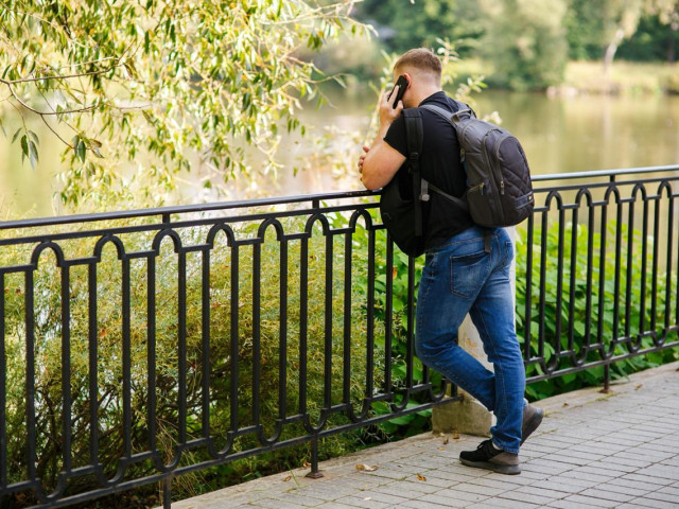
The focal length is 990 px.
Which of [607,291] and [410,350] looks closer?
[410,350]

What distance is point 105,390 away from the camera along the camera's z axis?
4.44 meters

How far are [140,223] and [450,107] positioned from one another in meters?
1.87

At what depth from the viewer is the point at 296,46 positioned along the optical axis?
7.80 metres

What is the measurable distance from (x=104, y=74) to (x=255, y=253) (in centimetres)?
293

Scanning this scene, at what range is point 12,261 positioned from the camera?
14.9 ft

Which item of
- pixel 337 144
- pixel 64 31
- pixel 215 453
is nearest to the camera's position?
pixel 215 453

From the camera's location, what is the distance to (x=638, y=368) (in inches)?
276

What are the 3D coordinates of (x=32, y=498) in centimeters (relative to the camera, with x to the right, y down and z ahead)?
(-153, 122, 492)

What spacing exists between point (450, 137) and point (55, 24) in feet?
10.1

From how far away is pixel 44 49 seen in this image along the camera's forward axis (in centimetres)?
764

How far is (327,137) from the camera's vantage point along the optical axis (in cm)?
1036

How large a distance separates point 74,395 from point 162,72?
356 centimetres

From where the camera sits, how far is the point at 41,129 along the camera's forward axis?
70.9 feet

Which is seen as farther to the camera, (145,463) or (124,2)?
(124,2)

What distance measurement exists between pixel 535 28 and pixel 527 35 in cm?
84

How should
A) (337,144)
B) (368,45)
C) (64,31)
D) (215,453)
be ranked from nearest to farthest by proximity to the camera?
(215,453) → (64,31) → (337,144) → (368,45)

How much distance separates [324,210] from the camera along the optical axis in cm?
439

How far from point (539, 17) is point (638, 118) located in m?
17.3

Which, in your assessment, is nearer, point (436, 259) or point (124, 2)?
point (436, 259)

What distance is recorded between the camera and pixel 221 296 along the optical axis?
4.60 m

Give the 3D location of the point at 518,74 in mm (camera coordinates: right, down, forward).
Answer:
(10535, -10597, 58312)

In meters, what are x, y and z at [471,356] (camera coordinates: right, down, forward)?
(0.61, 0.47, 4.55)
